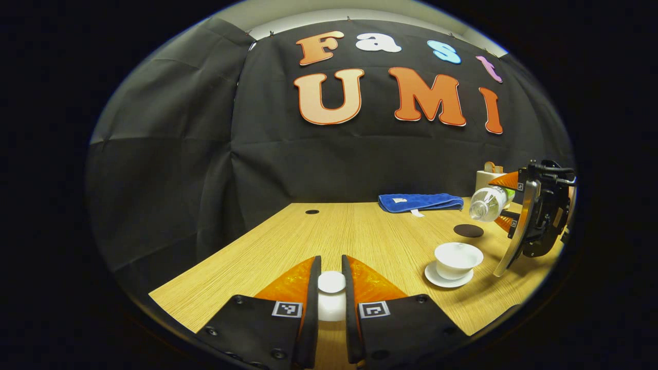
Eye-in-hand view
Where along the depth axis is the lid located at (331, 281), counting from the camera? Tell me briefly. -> I'd estimate 104 mm.
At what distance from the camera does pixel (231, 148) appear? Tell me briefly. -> Roughly 646 mm.
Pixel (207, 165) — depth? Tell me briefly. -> Maybe 514 mm.
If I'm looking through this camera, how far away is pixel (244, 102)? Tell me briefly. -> It's 623 mm away.
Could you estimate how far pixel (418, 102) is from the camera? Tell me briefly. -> Close to 572 mm.
